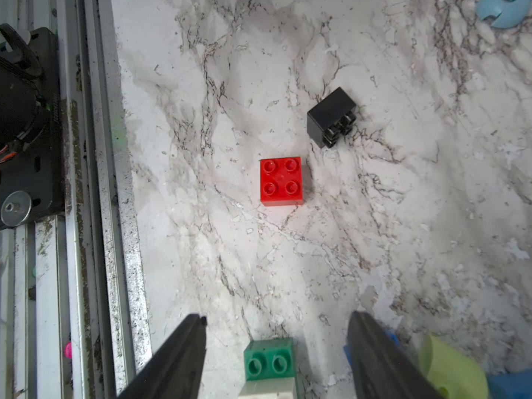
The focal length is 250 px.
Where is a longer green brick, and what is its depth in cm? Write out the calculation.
Pixel: (270, 354)
Endpoints: (244, 361), (293, 357)
Span in pixels = sqrt((293 - 244)**2 + (361 - 357)**2) = 49 px
True span ~ 3.1 cm
Depth = focal length * true span / span in pixels = 250 * 3.1 / 49 = 15.8 cm
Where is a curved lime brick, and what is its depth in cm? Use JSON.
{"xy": [455, 376], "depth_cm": 14.6}
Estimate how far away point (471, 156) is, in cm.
19.3
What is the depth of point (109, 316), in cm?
22.3
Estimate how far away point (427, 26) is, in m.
0.226
